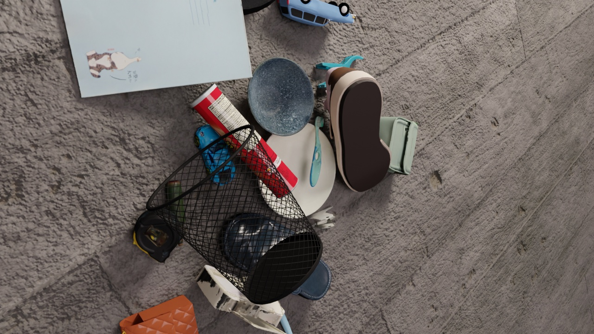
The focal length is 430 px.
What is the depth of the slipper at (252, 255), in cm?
77.7
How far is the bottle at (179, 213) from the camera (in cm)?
68.2
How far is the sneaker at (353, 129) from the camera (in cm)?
85.3
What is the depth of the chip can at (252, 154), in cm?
70.4
